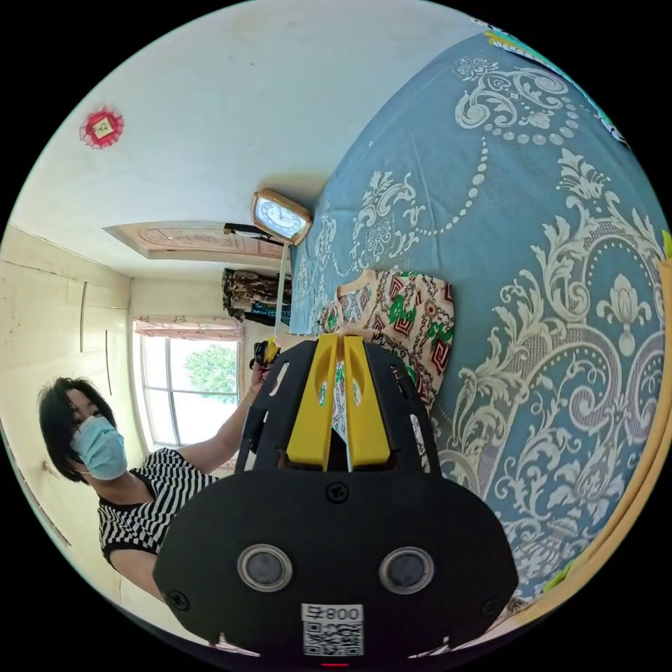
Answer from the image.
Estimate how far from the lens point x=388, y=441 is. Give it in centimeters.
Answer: The depth is 6.3 centimeters.
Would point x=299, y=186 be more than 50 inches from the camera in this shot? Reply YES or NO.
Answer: NO
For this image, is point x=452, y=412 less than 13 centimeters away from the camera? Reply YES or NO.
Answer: NO
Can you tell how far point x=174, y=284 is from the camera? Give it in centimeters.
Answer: Close to 284.2 centimeters.
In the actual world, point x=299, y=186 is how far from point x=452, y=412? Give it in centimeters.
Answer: Somewhere around 120.8 centimeters.
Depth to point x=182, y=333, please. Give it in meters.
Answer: Maybe 2.989 meters.
